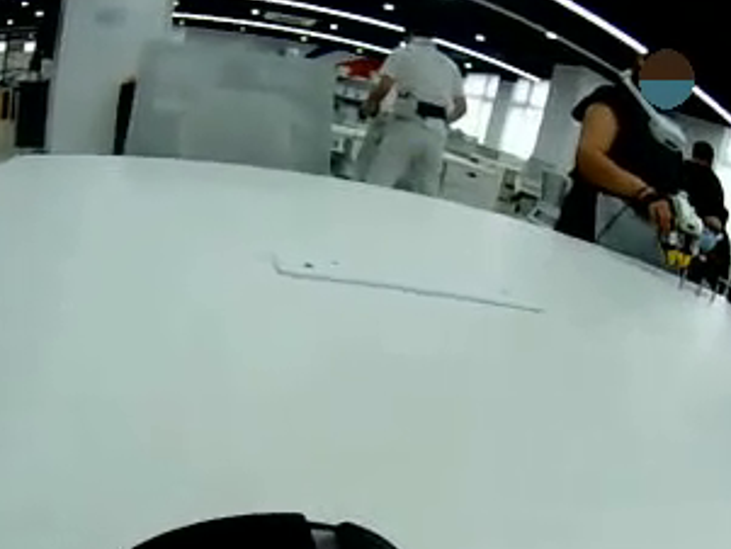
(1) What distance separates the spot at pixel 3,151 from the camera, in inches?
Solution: About 158.1 in.
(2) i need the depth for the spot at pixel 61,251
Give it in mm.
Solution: About 413 mm.
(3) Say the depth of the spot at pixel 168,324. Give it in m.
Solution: About 0.329 m.
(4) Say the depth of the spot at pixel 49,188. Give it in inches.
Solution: About 24.6 in.
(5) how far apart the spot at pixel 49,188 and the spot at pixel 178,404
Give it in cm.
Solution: About 54.7 cm.
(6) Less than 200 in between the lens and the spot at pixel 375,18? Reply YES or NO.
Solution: NO.
